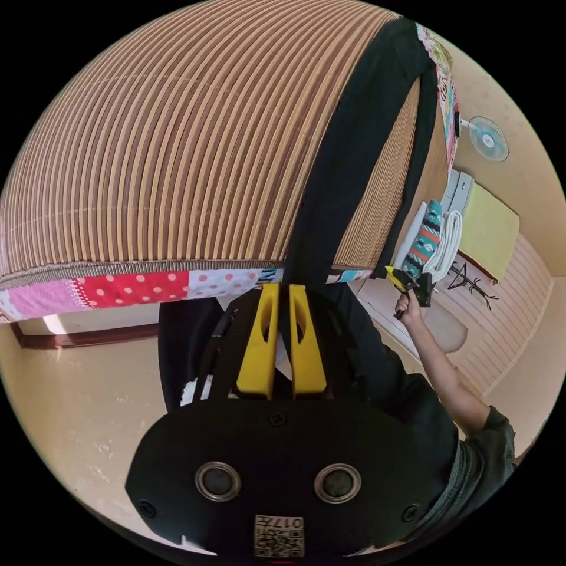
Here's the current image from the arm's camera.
Query: From the camera, how far is pixel [407, 266]?
A. 62 centimetres
B. 43 centimetres
C. 30 centimetres
Result: A
Query: Work out how far pixel [409, 247] is from the camera's viewpoint.
A. 59 centimetres
B. 29 centimetres
Result: A
Query: Need depth of pixel [413, 266] from the camera.
A. 29 centimetres
B. 60 centimetres
Result: B
Query: What's the as-the-crow-flies distance from pixel [407, 266] to pixel [409, 247]?
A. 14 centimetres
B. 5 centimetres
C. 24 centimetres
D. 9 centimetres
Result: D
